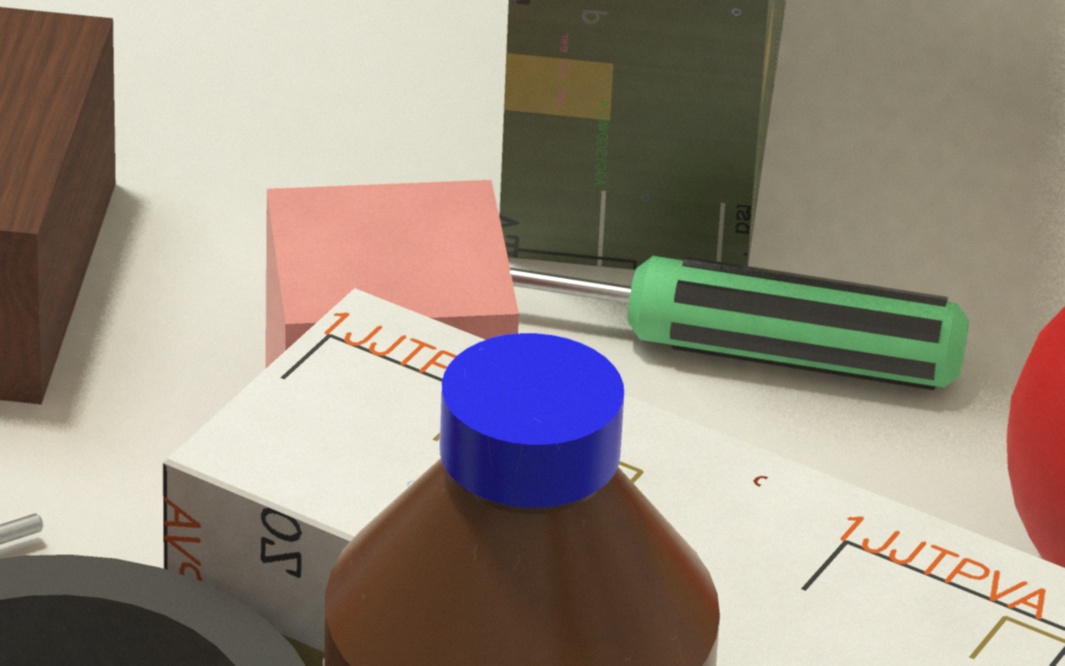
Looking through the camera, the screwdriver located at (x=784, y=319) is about 1.043m away.
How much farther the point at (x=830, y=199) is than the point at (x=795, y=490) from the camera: 0.198m.
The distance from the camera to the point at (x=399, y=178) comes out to 1.106m.
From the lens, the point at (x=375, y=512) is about 0.899m away.
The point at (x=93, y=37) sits 1.067m from the camera.
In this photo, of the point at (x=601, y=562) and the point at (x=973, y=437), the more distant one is the point at (x=973, y=437).
